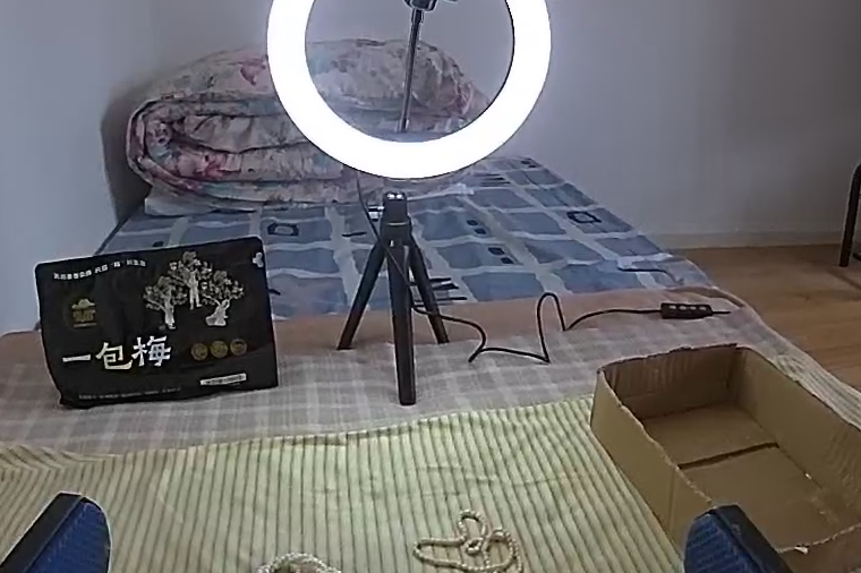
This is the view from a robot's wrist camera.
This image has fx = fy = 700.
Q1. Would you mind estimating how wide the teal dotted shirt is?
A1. I can't tell, because I don't see any teal dotted shirt.

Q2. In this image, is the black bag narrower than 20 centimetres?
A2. yep

